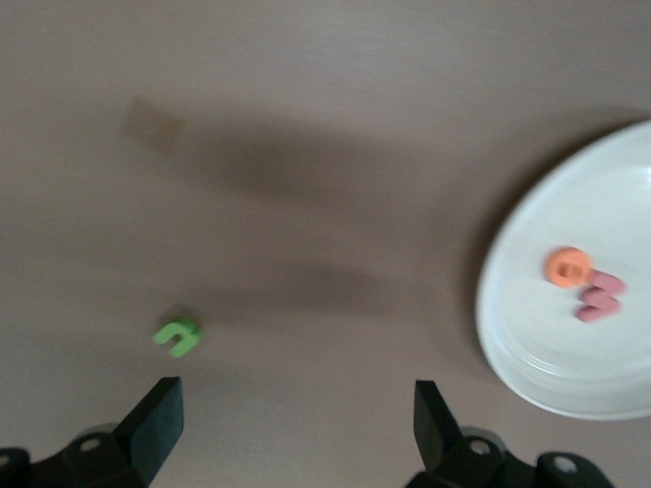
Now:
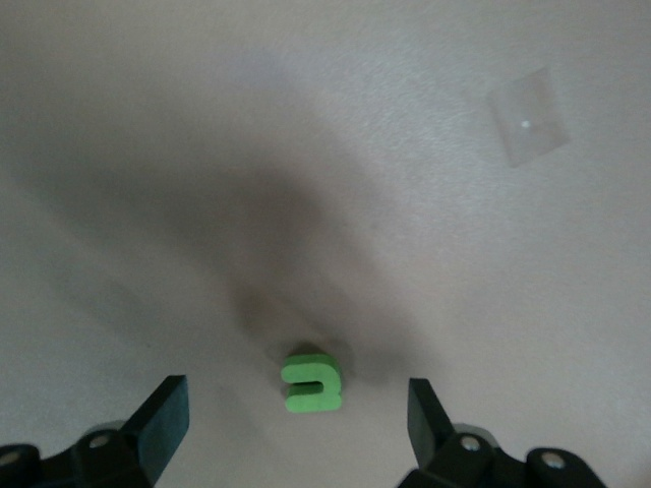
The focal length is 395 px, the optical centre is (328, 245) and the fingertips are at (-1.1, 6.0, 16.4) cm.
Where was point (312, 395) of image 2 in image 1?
[181, 342]
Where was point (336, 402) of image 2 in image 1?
[196, 339]
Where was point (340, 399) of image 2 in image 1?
[197, 336]
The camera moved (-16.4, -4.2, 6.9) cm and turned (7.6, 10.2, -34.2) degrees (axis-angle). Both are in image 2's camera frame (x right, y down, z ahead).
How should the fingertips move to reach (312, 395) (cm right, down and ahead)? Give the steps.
Match in image 1: (181, 342)
Lens distortion: small
Corrected for the turn = (181, 342) rotated by (-7.6, -10.2, 34.2) degrees = (42, 273)
Shift in x = 42 - 312 = -270 px
Pixels from centre = 42 - 328 = -286 px
Depth = (focal length * move right - pixels from centre * move ahead) / shift = (395 * (-16.4) - (-286) * 6.9) / (-270) = (-6478 - (-1973.4)) / (-270) = -4504.6 / (-270) = 16.7 cm
Right of the camera = (x - centre x) * depth / focal length = (312 - 328) * 16.7 / 395 = -0.7 cm
Down from the camera = (y - centre y) * depth / focal length = (395 - 245) * 16.7 / 395 = 6.3 cm
From the fingertips = (right, down, depth) - fingertips = (-0.7, 6.3, 16.7) - (-1.1, 6.0, 16.4) = (0.4, 0.3, 0.3) cm
Would closing now pinch that exact spot? yes
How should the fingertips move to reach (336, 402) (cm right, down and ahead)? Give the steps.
Match in image 1: (196, 339)
Lens distortion: small
Corrected for the turn = (196, 339) rotated by (-7.6, -10.2, 34.2) degrees = (60, 279)
Shift in x = 60 - 336 = -276 px
Pixels from centre = 60 - 328 = -268 px
Depth = (focal length * move right - pixels from centre * move ahead) / shift = (395 * (-16.4) - (-268) * 6.9) / (-276) = (-6478 - (-1849.2)) / (-276) = -4628.8 / (-276) = 16.8 cm
Right of the camera = (x - centre x) * depth / focal length = (336 - 328) * 16.8 / 395 = 0.3 cm
Down from the camera = (y - centre y) * depth / focal length = (402 - 245) * 16.8 / 395 = 6.7 cm
From the fingertips = (right, down, depth) - fingertips = (0.3, 6.7, 16.8) - (-1.1, 6.0, 16.4) = (1.4, 0.7, 0.4) cm
Would closing now pinch that exact spot? yes
